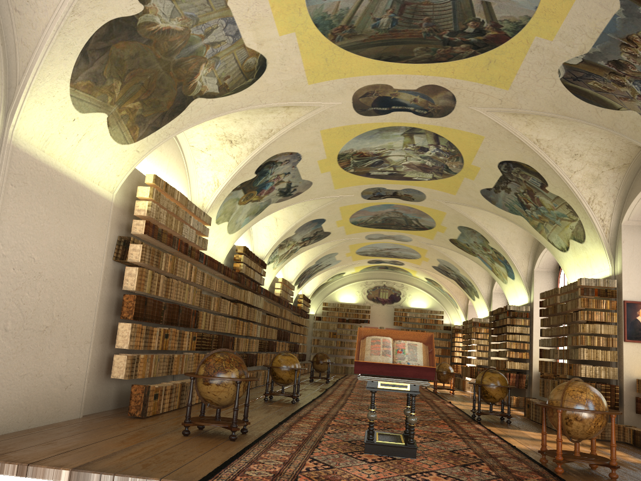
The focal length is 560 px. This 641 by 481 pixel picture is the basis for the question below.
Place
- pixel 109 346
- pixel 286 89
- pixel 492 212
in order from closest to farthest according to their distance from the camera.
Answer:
pixel 109 346 < pixel 286 89 < pixel 492 212

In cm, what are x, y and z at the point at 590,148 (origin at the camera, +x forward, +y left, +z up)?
(1302, -634, 243)

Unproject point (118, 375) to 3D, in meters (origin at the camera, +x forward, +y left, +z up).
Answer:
(10.59, 3.85, -2.36)

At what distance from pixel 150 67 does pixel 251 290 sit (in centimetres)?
1244

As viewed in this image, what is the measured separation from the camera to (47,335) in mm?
8874

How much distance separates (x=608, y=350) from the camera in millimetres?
14011

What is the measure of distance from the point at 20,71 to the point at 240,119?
6.29 m

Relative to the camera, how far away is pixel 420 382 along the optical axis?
8.56 metres

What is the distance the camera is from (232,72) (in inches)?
421

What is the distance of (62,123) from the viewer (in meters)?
8.60

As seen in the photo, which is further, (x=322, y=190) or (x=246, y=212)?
(x=322, y=190)

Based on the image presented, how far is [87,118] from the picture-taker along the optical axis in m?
9.04

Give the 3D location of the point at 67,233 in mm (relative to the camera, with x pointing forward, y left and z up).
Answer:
(9243, 4217, 305)

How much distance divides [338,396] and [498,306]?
45.0ft

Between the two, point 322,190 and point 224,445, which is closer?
point 224,445

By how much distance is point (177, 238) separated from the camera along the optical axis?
1268cm

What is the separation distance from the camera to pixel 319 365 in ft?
86.5

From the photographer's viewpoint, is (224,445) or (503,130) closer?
(224,445)

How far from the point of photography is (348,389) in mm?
22564

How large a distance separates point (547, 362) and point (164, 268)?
36.6 feet

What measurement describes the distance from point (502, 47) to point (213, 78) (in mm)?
5458

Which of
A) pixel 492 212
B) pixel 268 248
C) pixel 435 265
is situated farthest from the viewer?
pixel 435 265

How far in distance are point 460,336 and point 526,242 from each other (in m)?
16.6
